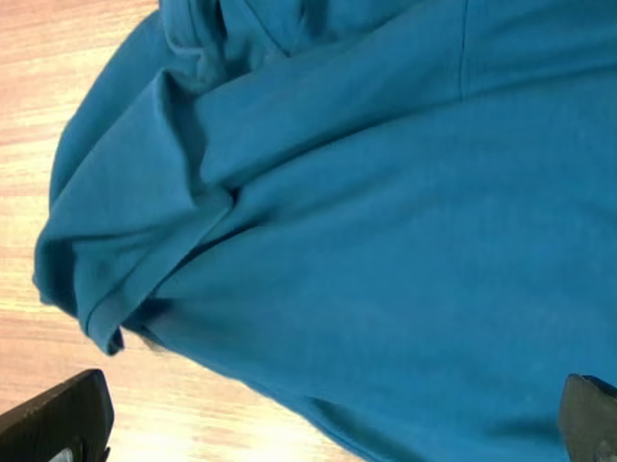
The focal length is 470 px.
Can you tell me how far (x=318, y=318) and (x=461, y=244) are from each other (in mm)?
105

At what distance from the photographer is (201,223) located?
292 mm

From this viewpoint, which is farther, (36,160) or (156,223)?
(36,160)

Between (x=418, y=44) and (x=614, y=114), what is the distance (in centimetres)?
11.8

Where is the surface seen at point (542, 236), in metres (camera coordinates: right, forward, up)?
(0.138, 0.265, -0.003)

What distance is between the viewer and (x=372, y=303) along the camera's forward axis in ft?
0.988

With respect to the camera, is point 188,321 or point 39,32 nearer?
point 188,321

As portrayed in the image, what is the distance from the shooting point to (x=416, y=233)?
29.0cm

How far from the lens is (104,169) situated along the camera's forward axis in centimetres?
28.6

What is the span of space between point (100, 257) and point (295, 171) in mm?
137

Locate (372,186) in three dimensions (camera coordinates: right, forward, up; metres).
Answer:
(0.039, 0.282, 0.027)

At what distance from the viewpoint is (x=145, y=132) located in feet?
0.901

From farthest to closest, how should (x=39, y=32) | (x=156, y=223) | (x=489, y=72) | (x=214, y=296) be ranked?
(x=39, y=32), (x=214, y=296), (x=156, y=223), (x=489, y=72)

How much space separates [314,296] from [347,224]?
5.5cm

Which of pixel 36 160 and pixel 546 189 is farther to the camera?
pixel 36 160

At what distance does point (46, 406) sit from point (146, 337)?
0.913ft

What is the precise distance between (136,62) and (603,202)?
12.02 inches

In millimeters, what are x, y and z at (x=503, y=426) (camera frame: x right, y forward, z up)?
(119, 277, -119)

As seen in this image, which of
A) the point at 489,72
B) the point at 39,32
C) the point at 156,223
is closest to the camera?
the point at 489,72

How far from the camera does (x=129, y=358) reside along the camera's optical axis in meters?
0.366

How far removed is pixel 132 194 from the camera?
0.284 meters

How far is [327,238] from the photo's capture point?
0.303 meters

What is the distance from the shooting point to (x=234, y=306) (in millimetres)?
325
